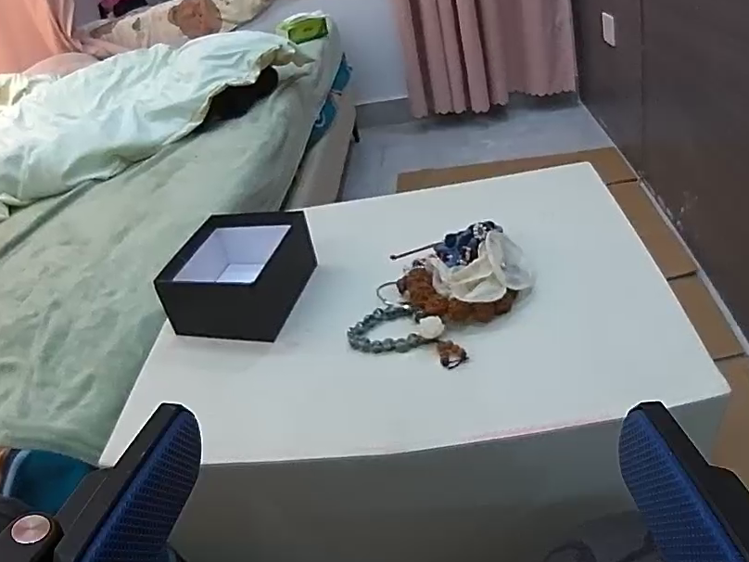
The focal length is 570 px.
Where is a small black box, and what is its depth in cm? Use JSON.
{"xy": [232, 259], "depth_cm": 54.9}
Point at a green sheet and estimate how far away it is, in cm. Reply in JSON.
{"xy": [20, 343], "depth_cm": 50.7}
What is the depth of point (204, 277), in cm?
50.6
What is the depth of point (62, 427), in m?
0.40
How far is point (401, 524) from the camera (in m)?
0.38
